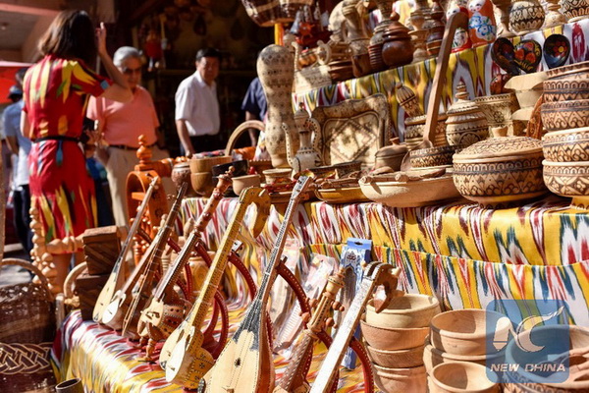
need distance the woman in colorful dress at (64, 125) to the wooden stringed instrument at (189, 334)
Use feet.
6.3
What is the maximum extent of the wooden stringed instrument at (189, 334) in feet?
1.6
Determine the physical width of the woman in colorful dress at (64, 125). Use feet.
1.5
Camera-to-clay pot at (500, 171) range in feet?
6.3
Give your best guess for how wide the clay pot at (500, 171) is. Use feet.
0.6
Say the depth of the woman in colorful dress at (64, 125). Use feet.
12.7
